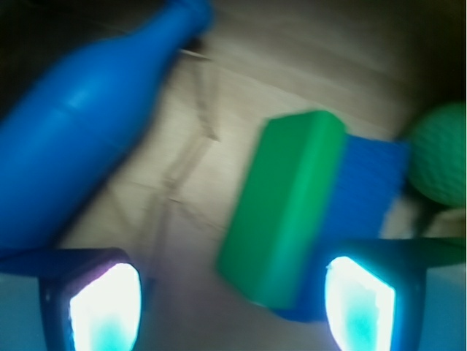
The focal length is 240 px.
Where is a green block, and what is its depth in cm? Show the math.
Position in the image: (289, 182)
Edges: (250, 299), (311, 112)
Size in the image = √((311 - 250)² + (299 - 112)²) = 197 px
Actual size ≈ 6.4 cm
Distance = focal length · actual size / size in the image = 240 · 6.4 / 197 = 7.8 cm
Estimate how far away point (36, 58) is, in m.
0.089
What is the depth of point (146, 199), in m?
0.097
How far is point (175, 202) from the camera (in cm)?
9.8
